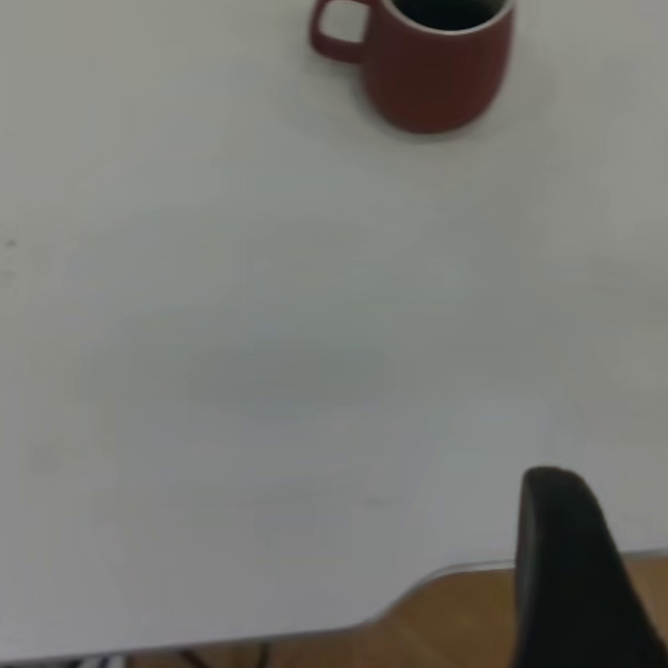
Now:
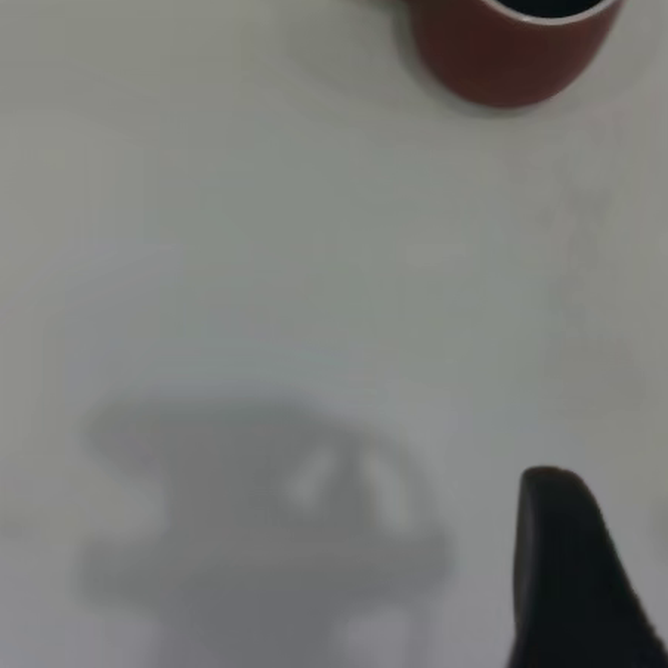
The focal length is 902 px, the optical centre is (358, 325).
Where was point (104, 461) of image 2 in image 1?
[124, 402]
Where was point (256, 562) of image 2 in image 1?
[255, 478]
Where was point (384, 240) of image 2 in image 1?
[353, 230]
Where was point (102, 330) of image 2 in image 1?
[124, 303]
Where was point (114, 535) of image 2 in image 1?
[131, 461]
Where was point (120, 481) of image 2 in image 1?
[137, 417]
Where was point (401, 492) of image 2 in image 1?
[378, 418]
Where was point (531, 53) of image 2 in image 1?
[449, 66]
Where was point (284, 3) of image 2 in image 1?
[267, 77]
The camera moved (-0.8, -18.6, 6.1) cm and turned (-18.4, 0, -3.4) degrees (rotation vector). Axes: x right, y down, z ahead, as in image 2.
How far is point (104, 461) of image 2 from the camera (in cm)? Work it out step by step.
Match in image 1: (124, 402)
Lens distortion: small
Corrected for the turn = (124, 402) rotated by (18.4, 0, 3.4) degrees = (122, 94)
Disparity in y = 94 - 461 = -367 px
Pixels from centre = 94 - 325 = -231 px
Depth = (focal length × move down - pixels from centre × move ahead) / disparity = (902 × (-18.6) - (-231) × 6.1) / (-367) = (-16777.2 - (-1409.1)) / (-367) = -15368.1 / (-367) = 41.9 cm
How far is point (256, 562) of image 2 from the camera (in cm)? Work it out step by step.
Match in image 1: (255, 478)
Lens distortion: small
Corrected for the turn = (255, 478) rotated by (18.4, 0, 3.4) degrees = (255, 180)
Disparity in y = 180 - 562 = -382 px
Pixels from centre = 180 - 325 = -145 px
Depth = (focal length × move down - pixels from centre × move ahead) / disparity = (902 × (-18.6) - (-145) × 6.1) / (-382) = (-16777.2 - (-884.5)) / (-382) = -15892.7 / (-382) = 41.6 cm
